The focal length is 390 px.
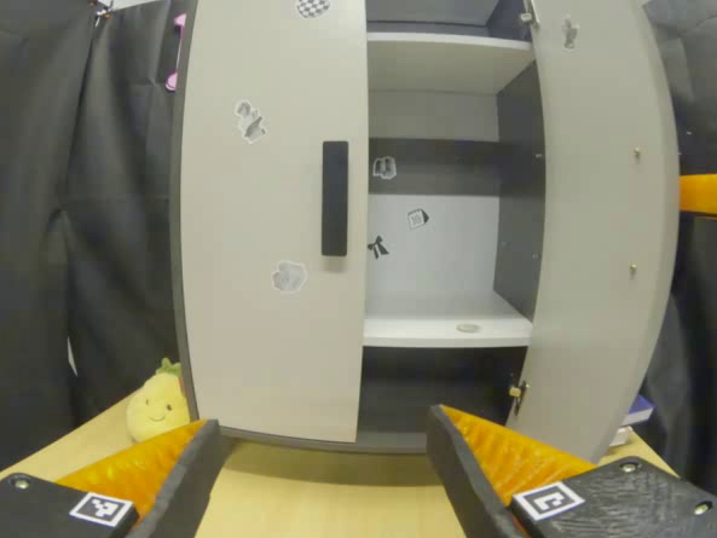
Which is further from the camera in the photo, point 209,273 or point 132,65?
point 132,65

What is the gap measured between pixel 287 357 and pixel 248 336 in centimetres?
6.3

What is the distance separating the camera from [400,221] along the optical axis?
78.0cm

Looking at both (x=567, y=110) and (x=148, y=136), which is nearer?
(x=567, y=110)

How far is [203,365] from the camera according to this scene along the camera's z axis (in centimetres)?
53.4

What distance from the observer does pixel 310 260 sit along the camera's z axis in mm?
489

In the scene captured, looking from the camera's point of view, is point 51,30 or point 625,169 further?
point 51,30

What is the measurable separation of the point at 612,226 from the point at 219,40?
56.1 cm

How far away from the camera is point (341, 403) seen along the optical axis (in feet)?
1.744

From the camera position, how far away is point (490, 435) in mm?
124

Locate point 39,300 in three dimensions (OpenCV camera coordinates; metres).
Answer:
(-0.859, 0.128, 0.787)

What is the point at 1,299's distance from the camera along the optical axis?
66.9cm

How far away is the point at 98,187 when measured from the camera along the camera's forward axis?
0.907 metres

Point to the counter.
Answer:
(319, 537)

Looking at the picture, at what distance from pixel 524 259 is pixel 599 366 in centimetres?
31.4

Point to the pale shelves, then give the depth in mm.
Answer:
(446, 59), 514 mm

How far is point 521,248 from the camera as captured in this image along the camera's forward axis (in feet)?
2.059

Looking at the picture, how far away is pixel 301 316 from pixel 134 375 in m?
0.831

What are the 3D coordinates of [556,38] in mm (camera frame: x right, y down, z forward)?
(256, -308, 347)
